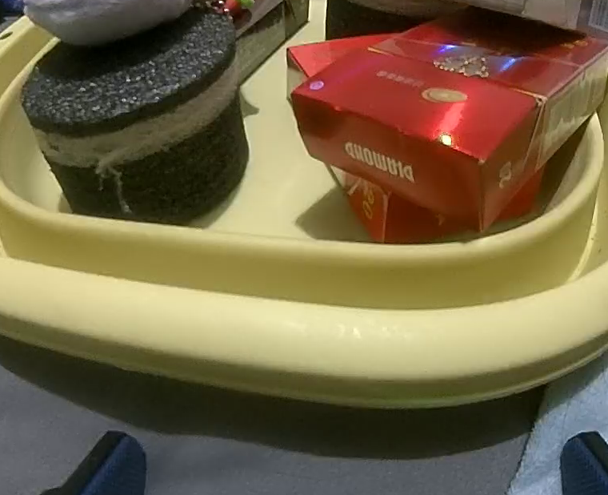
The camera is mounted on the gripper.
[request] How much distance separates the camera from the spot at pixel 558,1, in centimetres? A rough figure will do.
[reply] 11 cm
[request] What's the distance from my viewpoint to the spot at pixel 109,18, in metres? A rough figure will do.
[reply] 0.11 m
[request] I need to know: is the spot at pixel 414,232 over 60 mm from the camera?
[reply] yep
